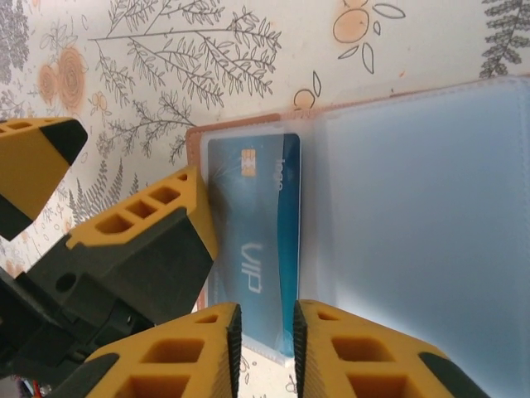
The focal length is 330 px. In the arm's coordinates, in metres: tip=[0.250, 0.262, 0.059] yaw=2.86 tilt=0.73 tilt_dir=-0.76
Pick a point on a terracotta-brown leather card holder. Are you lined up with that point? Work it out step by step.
Terracotta-brown leather card holder: pixel (414, 207)
Going straight down, the gripper lands at: (337, 272)
Gap right in the picture ≈ 0.027 m
Gap up in the picture ≈ 0.029 m
Picture right, in the arm's axes = (cos(yaw), sin(yaw)) = (cos(2.86), sin(2.86)) = (-0.961, 0.278)
Picture up, in the arm's axes = (-sin(yaw), cos(yaw)) = (-0.278, -0.961)
Move = gap right · picture right + gap up · picture up = 0.027 · (-0.961, 0.278) + 0.029 · (-0.278, -0.961) = (-0.034, -0.020) m
Target = tip + move = (0.250, 0.262) + (-0.034, -0.020) = (0.216, 0.242) m
Distance to move = √((-0.034)² + (-0.020)²) = 0.039 m
Lined up (within 0.02 m)? 0.039 ≥ 0.02, so no
